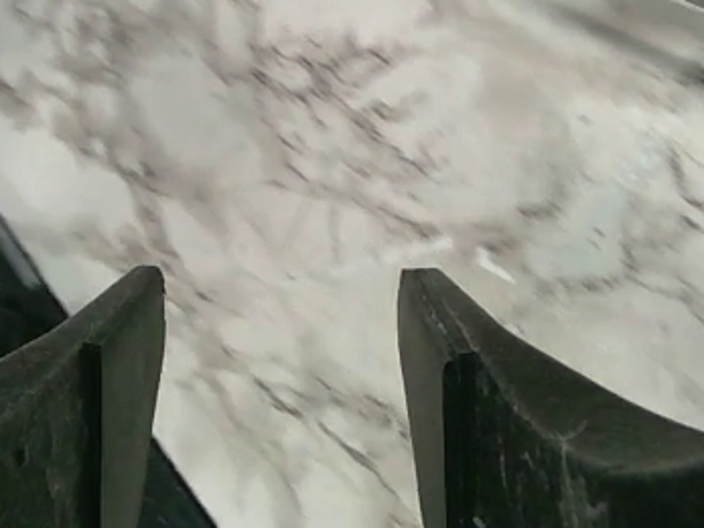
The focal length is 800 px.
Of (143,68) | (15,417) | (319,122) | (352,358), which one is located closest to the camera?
(15,417)

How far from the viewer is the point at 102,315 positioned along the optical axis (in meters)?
0.114

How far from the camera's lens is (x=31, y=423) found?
0.079m

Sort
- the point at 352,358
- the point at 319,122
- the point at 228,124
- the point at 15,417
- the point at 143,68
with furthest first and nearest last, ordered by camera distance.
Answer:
the point at 143,68, the point at 228,124, the point at 319,122, the point at 352,358, the point at 15,417

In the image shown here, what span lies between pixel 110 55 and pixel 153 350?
15.27 inches

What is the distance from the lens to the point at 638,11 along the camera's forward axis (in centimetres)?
28.6

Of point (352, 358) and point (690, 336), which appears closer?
point (690, 336)

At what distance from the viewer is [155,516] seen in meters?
0.405

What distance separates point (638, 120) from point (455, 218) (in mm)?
79

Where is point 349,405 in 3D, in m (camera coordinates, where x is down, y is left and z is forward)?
(0.058, 0.001, 0.344)

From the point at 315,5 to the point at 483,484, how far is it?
1.093 feet

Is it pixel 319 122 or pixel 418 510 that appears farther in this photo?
pixel 319 122

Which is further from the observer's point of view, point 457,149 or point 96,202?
point 96,202

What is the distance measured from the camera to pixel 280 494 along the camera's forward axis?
0.360 metres

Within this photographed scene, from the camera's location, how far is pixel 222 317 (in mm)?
394

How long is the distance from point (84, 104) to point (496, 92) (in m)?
0.287

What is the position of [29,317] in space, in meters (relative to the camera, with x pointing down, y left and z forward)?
(0.032, 0.196, 0.481)

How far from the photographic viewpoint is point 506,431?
78 mm

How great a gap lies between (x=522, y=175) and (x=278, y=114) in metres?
0.135

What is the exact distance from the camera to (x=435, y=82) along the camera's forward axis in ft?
1.100

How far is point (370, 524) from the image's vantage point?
1.087 ft

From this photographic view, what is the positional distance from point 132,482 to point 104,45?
1.365 feet

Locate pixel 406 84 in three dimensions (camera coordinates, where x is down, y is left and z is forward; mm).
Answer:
(-78, -24, 344)
